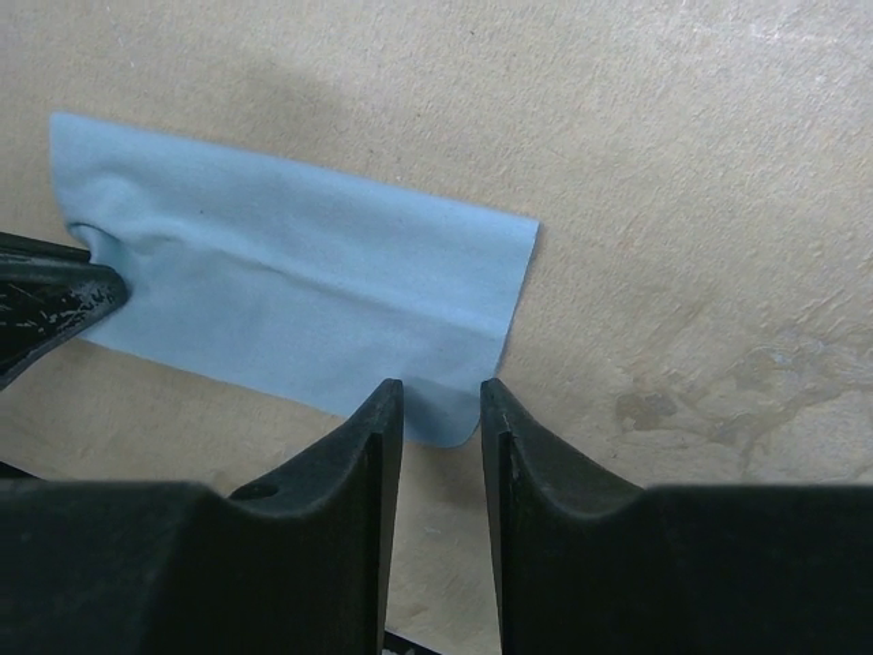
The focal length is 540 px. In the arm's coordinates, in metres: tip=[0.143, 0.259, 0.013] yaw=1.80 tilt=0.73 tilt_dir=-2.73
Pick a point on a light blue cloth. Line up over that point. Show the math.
Light blue cloth: pixel (287, 279)
Going straight down, the gripper lands at: (443, 387)
Offset right in the picture: about -0.045 m
Offset up in the picture: about 0.031 m
Picture right, in the arm's axes = (cos(yaw), sin(yaw)) = (cos(1.80), sin(1.80)) = (-0.227, 0.974)
Picture up, in the arm's axes = (-sin(yaw), cos(yaw)) = (-0.974, -0.227)
Move = offset right * picture right + offset up * picture up = -0.045 * (-0.227, 0.974) + 0.031 * (-0.974, -0.227) = (-0.020, -0.051) m
New position = tip + move = (0.143, 0.259) + (-0.020, -0.051) = (0.123, 0.208) m
Distance to move = sqrt((-0.020)^2 + (-0.051)^2) = 0.055 m
Lined up already (within 0.02 m)? 0.055 >= 0.02, so no
